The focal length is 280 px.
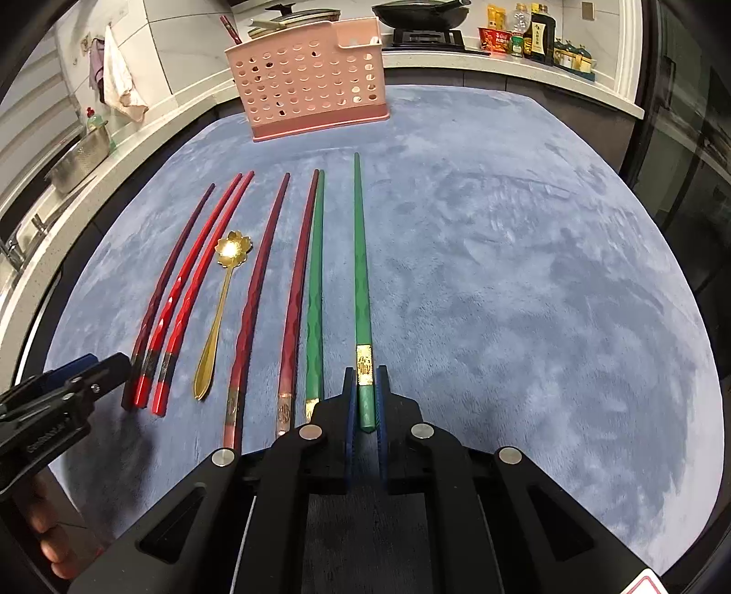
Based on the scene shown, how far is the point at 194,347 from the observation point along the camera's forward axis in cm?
15.0

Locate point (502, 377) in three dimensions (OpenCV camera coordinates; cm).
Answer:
(6.3, 3.3, 11.9)

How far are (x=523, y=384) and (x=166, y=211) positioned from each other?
1.192 feet

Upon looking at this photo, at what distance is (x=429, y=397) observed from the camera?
119mm

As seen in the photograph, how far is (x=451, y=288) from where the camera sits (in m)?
0.150

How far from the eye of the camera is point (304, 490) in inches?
2.39

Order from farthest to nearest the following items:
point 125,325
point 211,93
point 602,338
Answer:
point 211,93 → point 125,325 → point 602,338

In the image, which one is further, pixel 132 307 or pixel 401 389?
pixel 132 307

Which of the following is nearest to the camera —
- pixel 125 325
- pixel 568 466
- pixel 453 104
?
pixel 568 466

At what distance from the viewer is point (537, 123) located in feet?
0.931

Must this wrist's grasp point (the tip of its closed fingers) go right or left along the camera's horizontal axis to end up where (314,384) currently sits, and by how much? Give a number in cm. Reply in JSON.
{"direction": "left", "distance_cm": 2.6}

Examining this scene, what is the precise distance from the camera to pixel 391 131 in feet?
0.892

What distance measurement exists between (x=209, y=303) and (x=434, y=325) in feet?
0.464

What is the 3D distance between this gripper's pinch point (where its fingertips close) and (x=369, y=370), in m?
0.008

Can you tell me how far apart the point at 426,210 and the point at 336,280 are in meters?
0.083

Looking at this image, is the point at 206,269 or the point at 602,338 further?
the point at 206,269

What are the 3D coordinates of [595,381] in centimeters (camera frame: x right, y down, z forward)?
(11.8, 3.8, 10.7)

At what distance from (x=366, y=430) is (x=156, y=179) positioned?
0.482 metres

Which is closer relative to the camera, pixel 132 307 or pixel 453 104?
pixel 132 307

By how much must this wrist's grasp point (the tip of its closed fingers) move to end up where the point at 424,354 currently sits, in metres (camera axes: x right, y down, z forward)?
(0.026, -0.014, 0.002)

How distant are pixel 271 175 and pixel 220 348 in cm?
18.4

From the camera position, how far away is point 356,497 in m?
0.098

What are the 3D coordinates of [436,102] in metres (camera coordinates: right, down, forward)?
(0.102, -0.305, 0.330)

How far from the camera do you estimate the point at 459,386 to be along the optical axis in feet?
0.394

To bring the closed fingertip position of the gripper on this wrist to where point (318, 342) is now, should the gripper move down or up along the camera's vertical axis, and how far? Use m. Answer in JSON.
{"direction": "up", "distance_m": 0.019}

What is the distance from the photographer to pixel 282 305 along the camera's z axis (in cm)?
15.7

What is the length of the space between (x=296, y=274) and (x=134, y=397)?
0.456 ft
